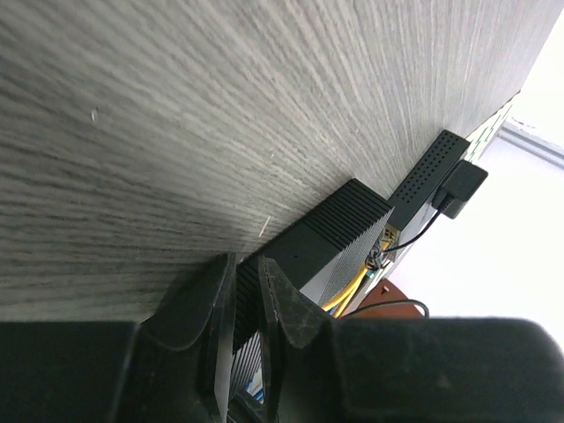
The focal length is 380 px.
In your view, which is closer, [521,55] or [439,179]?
[439,179]

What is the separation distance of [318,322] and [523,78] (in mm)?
690

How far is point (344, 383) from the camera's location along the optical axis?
0.033 m

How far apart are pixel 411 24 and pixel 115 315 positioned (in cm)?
15.3

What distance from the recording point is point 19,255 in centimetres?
7.1

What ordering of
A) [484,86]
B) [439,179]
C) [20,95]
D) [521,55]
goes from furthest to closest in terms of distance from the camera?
1. [521,55]
2. [484,86]
3. [439,179]
4. [20,95]

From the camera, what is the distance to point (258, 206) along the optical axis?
0.473 ft

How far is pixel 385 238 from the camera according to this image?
37.8 cm

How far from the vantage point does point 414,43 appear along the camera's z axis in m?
0.171

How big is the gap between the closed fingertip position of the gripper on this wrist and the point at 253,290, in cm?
1.5

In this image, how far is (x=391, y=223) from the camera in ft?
1.095

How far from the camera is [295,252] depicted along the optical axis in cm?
17.2

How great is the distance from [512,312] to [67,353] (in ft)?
3.415

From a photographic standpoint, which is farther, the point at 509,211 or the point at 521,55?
the point at 509,211

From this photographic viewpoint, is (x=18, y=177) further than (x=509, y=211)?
No

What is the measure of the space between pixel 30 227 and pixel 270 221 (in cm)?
10.1

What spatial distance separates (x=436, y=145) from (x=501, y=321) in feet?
1.104

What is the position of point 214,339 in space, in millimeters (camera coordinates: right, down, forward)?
(-15, 28, 81)

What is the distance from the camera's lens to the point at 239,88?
95mm

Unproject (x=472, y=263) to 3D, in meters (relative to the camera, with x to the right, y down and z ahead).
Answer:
(0.448, 0.122, 0.933)

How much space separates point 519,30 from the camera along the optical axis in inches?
13.63

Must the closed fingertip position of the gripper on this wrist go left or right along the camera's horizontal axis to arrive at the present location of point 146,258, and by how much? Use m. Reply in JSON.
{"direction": "left", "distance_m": 0.023}

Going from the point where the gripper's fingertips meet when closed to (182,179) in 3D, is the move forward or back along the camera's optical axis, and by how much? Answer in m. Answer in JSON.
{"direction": "back", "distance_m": 0.050}

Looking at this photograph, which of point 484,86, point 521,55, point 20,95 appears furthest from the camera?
point 521,55

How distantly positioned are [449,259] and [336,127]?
890 millimetres

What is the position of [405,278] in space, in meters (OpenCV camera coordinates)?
(0.307, 0.168, 0.976)

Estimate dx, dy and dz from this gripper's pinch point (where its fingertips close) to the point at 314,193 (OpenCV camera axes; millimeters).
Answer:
(30, -27, 36)
